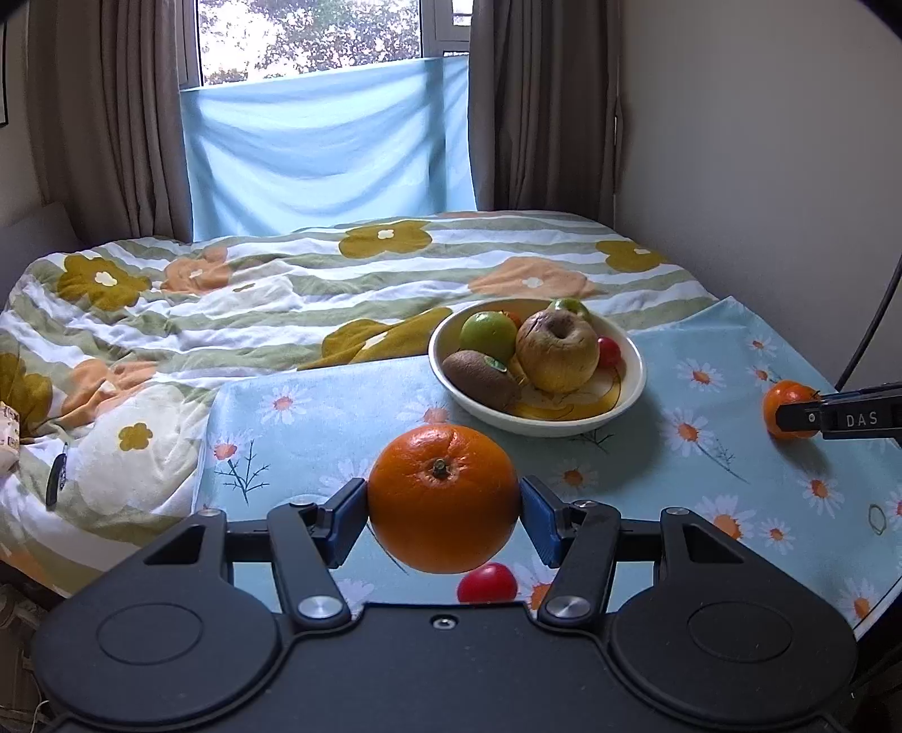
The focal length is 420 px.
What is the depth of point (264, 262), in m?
1.03
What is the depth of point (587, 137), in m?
1.30
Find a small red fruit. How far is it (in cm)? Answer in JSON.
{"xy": [490, 583], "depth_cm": 21.7}
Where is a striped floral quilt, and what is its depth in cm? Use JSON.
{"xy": [120, 339], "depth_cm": 78.5}
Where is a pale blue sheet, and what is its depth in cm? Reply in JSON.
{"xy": [321, 149], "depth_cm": 131.6}
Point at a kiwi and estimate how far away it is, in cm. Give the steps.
Location: (474, 372)
Edges: (446, 357), (518, 398)
Apparent size = √((518 - 446)² + (398 - 357)²) = 83 px
Physical size ≈ 6.7 cm
Depth = focal length · physical size / apparent size = 420 · 6.7 / 83 = 33.9 cm
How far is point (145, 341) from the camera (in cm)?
80.7
